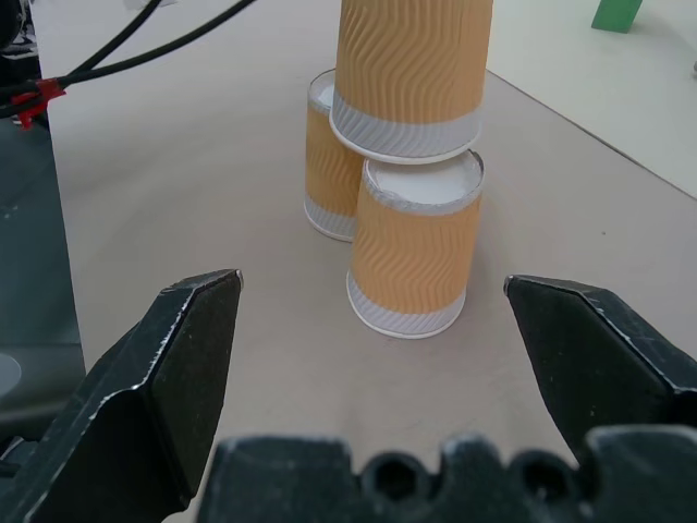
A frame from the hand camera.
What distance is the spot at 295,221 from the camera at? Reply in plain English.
The estimated depth of the spot at 295,221 from the camera is 11.2 inches.
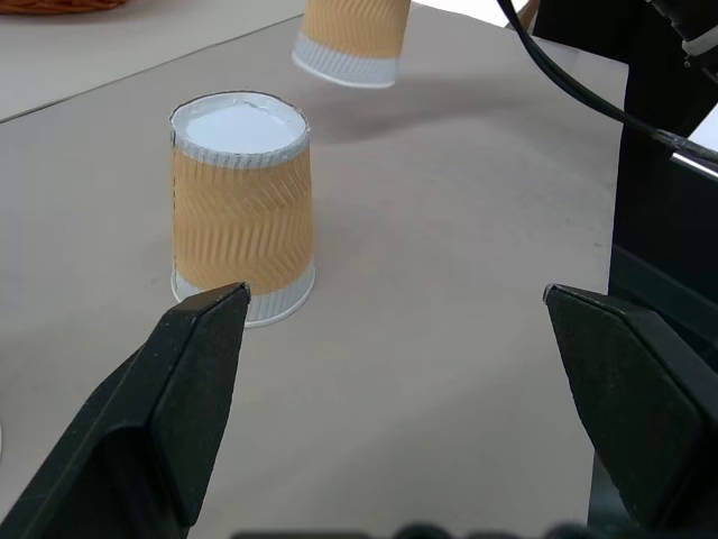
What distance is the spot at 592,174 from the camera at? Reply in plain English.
The estimated depth of the spot at 592,174 from the camera is 13.9 inches.
